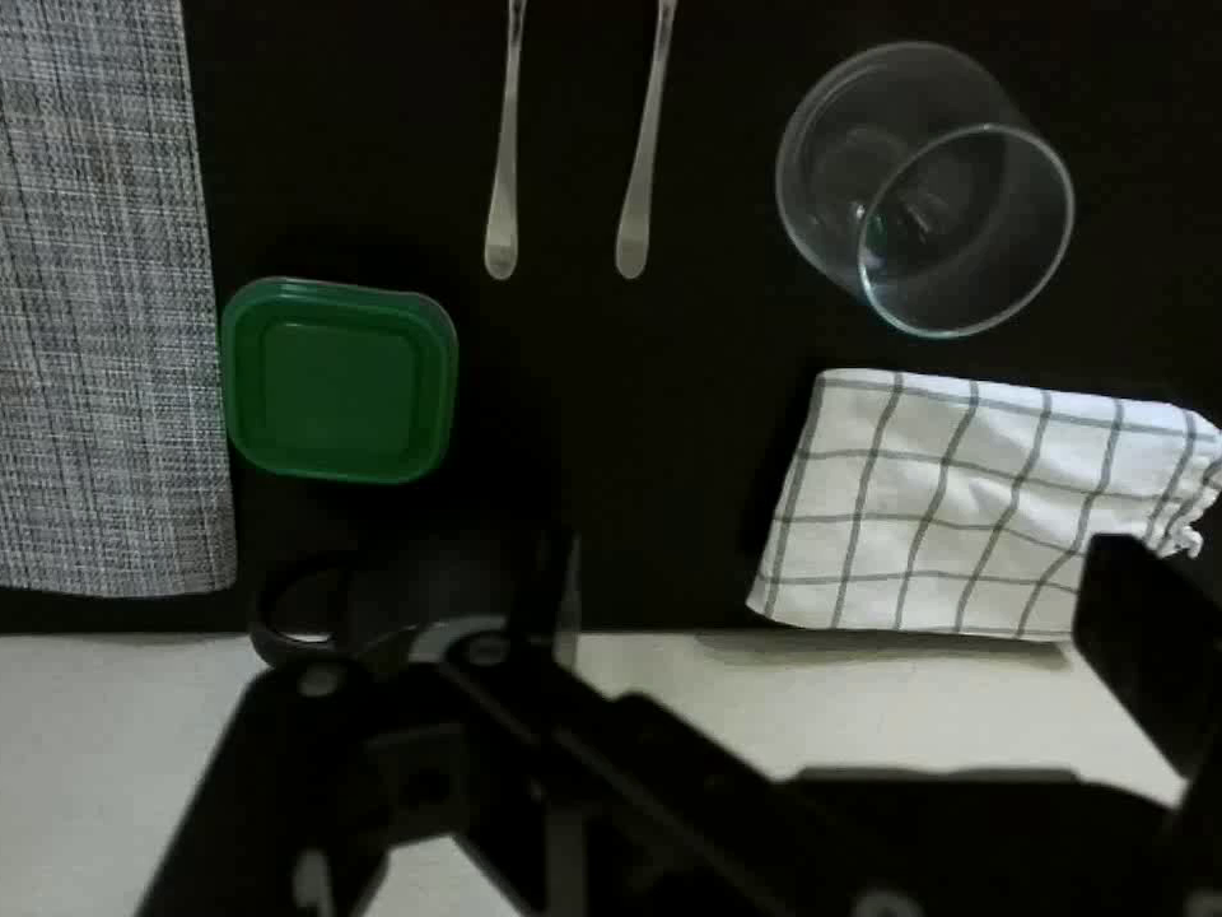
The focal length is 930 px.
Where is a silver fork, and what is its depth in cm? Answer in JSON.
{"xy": [639, 189], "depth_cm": 38.3}
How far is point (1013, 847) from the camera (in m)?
0.086
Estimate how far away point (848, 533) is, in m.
0.477
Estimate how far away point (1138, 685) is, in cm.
14.0
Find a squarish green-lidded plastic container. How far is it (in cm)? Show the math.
Location: (334, 348)
Opposite edges: (222, 368), (453, 396)
Size in the image = √((453 − 222)² + (396 − 368)²) = 233 px
Actual size ≈ 9.0 cm
Depth = focal length × actual size ÷ size in the image = 930 × 9.0 ÷ 233 = 35.9 cm
